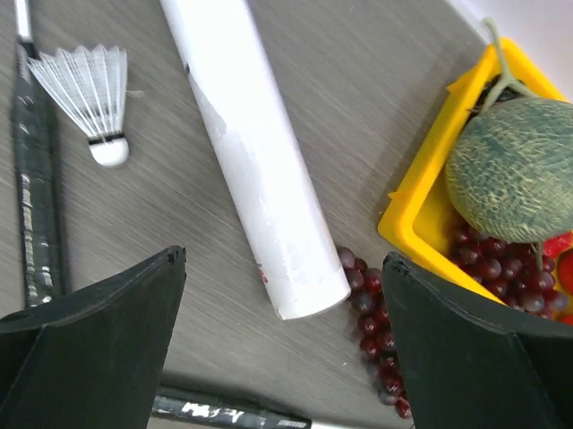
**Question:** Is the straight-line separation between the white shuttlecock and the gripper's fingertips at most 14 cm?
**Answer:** no

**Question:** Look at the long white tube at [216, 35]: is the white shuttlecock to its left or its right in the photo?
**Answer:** left

